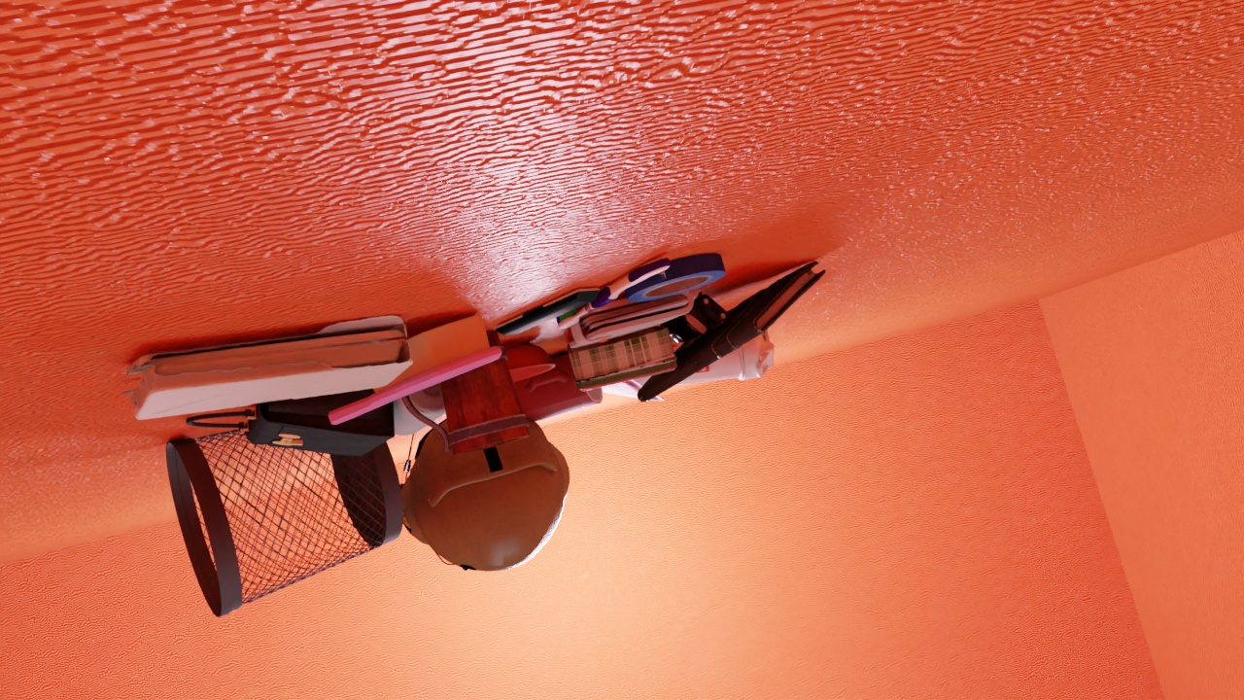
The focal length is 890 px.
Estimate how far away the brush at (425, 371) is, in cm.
83.0
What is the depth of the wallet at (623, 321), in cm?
90.8
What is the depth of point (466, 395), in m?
0.86
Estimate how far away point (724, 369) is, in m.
1.27
